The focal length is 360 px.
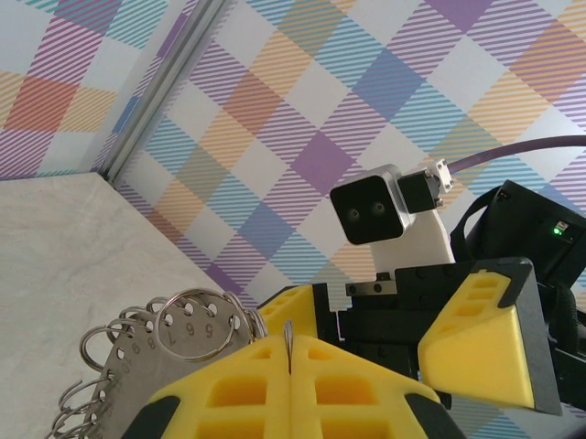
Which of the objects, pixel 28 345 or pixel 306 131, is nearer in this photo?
pixel 28 345

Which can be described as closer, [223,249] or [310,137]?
[310,137]

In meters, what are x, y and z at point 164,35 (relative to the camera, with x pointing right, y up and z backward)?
(-0.218, 0.328, -0.629)

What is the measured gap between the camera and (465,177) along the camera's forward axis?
2.022 feet

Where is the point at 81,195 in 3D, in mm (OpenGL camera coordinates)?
(-363, 45, -629)

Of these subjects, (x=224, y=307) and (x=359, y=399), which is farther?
(x=224, y=307)

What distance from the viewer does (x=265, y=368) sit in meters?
0.074

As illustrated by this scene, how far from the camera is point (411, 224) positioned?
21.5cm

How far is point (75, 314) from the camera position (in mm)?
445

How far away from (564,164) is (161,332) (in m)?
0.686

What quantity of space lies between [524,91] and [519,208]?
1.480 ft

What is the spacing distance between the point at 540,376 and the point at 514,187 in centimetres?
15.1

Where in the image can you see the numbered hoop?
[120, 367]

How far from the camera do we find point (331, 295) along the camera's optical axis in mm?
720

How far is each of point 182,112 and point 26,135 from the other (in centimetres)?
27.5

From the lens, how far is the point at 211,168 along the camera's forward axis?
28.71 inches

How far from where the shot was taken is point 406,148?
0.630 meters

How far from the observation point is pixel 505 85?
573 mm
